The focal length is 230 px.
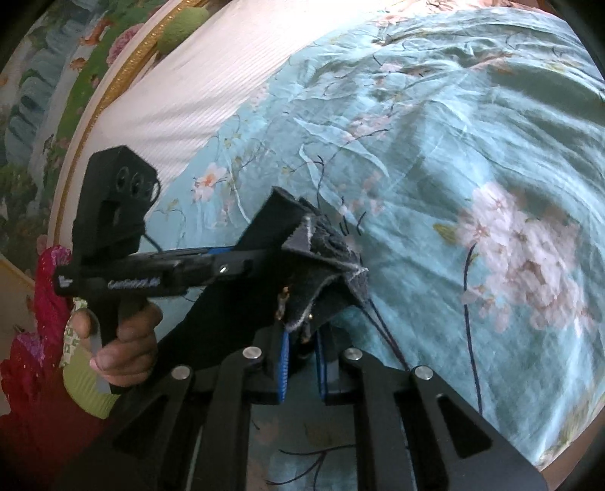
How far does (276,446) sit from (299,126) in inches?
13.51

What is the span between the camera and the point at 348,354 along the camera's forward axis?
2.98 inches

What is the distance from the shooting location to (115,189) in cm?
10.9

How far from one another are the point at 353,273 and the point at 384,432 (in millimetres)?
59

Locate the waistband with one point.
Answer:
(321, 249)

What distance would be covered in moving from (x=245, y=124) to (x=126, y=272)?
46.1cm

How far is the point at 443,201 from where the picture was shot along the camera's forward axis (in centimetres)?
10.1

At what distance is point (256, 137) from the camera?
380mm

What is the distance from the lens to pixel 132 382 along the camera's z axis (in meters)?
0.126

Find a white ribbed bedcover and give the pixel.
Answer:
(182, 83)

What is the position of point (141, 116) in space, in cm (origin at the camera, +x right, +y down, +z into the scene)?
(-43.2, -36.5, 44.4)

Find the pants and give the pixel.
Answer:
(235,314)

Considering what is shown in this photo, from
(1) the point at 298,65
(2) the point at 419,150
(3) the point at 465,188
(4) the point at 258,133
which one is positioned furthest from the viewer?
(1) the point at 298,65

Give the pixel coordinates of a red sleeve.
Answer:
(30, 378)

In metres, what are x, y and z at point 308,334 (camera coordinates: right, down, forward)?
(0.003, 0.034, 0.089)

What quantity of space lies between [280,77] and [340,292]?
59.2 cm

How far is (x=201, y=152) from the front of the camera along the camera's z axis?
1.684 ft

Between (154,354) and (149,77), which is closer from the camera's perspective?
(154,354)

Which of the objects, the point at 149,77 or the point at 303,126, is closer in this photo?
the point at 303,126

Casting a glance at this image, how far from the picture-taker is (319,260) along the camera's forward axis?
9.1 cm

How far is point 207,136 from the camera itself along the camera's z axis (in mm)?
531
